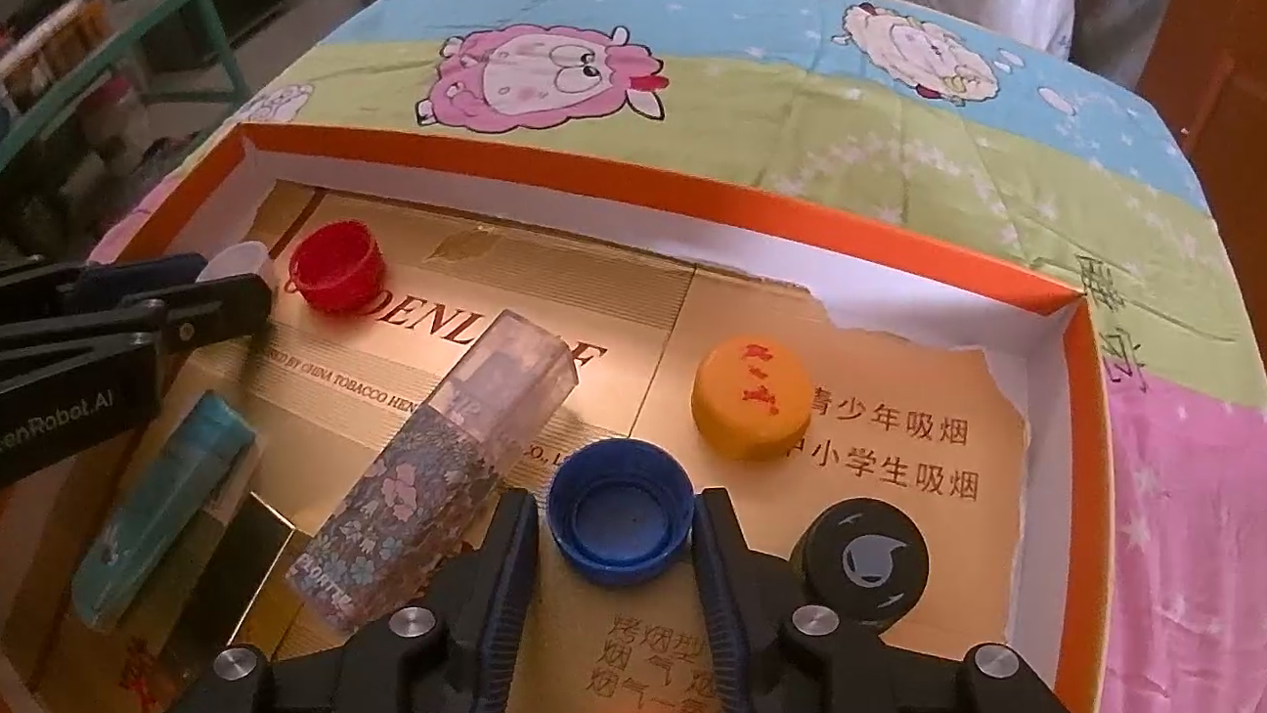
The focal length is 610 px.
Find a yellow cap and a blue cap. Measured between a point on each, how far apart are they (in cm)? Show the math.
Yellow cap: pixel (749, 399), depth ~ 13.7 cm
Blue cap: pixel (620, 526), depth ~ 12.5 cm
Difference across the image ~ 4.0 cm
Depth difference = 13.7 - 12.5 = 1.2 cm
Distance = sqrt(difference across the image**2 + depth difference**2) = sqrt(4.0**2 + 1.2**2) = 4.2 cm
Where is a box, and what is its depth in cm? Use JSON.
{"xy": [631, 198], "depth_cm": 16.5}
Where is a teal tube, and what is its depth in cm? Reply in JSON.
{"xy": [167, 512], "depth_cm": 12.4}
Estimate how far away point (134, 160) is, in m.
1.253
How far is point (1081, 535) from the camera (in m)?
0.100
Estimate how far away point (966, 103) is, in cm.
23.7
